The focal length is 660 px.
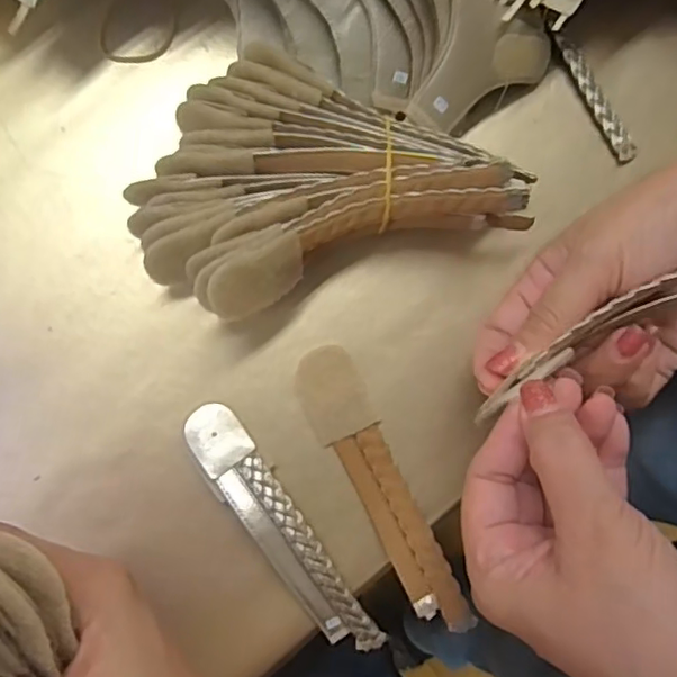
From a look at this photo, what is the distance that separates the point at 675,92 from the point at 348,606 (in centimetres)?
33.2

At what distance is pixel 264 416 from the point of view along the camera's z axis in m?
0.338

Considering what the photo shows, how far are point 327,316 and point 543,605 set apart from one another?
0.179 metres

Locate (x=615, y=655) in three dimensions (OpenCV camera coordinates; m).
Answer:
(0.083, 0.095, 0.197)

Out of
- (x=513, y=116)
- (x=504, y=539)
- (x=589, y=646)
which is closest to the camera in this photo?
(x=589, y=646)

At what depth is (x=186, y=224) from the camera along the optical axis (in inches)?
12.00

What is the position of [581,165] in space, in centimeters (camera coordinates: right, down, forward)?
(13.4, -9.5, 36.2)

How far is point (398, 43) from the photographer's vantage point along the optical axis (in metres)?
0.324

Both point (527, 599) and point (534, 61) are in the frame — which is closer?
point (527, 599)

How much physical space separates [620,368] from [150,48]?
27.5 centimetres

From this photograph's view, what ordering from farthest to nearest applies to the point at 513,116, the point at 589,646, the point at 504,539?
the point at 513,116 > the point at 504,539 > the point at 589,646

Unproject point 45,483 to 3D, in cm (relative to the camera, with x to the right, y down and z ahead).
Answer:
(-14.5, 7.2, 32.5)

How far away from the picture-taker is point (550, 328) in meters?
0.263

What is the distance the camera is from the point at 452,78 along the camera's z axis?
32.2 centimetres

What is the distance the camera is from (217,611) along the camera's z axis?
13.08 inches

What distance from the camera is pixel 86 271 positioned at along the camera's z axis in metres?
0.331

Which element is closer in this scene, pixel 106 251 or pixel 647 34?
pixel 106 251

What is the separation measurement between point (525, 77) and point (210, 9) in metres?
0.167

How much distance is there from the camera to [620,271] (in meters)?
0.252

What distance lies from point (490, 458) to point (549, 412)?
0.031 meters

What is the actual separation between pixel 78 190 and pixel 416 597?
0.865 ft

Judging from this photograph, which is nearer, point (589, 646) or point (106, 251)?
point (589, 646)

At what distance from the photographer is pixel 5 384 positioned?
326 mm
